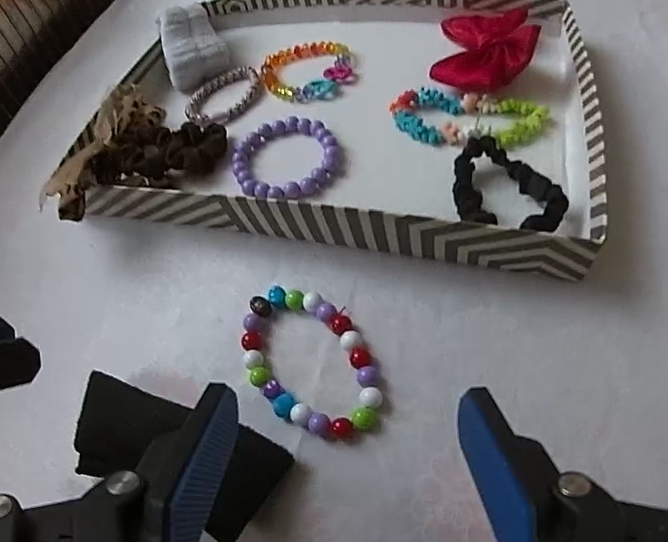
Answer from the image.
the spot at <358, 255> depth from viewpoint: 8.9 in
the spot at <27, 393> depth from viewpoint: 8.9 in
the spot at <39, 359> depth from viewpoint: 6.0 in
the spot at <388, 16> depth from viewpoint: 12.9 in
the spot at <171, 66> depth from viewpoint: 12.2 in
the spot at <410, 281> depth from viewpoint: 8.4 in
